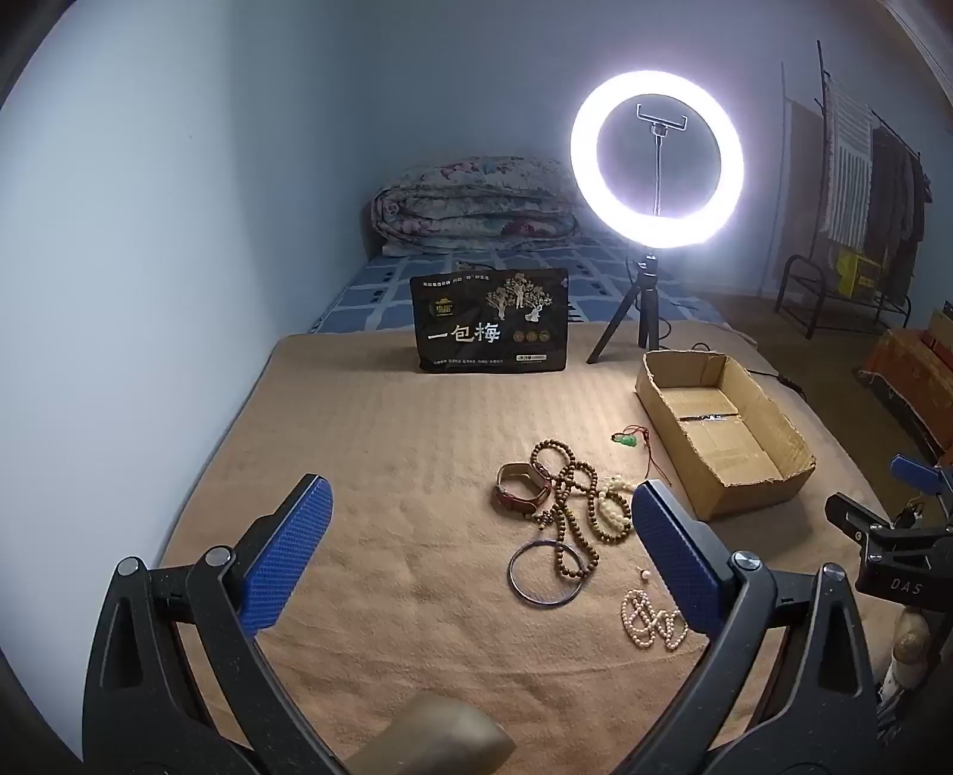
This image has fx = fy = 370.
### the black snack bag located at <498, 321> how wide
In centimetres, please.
Around 16.1 cm, I'd say.

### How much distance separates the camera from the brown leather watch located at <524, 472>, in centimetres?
Roughly 40.7 cm.

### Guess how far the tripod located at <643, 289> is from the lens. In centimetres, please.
Its depth is about 51.5 cm.

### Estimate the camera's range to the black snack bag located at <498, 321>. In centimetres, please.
Looks like 56.3 cm.

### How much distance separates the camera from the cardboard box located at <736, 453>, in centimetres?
39.6 cm from the camera.

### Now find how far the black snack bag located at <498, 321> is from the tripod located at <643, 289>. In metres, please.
I get 0.234 m.

